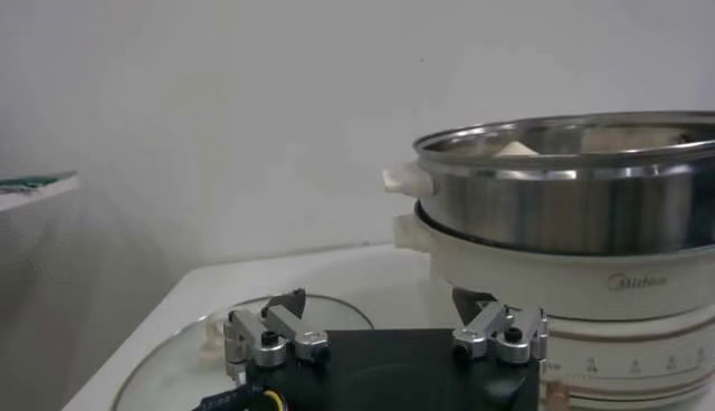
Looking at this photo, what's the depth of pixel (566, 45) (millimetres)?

629

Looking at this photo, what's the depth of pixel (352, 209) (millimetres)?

708

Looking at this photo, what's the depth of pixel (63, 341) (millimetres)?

764

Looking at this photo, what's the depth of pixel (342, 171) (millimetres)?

684

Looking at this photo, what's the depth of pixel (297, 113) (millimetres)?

650

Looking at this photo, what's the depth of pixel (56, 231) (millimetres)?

696

